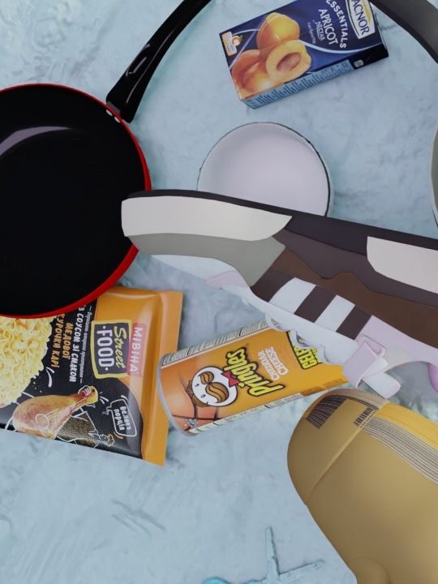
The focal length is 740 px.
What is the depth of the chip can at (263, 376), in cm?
62.1
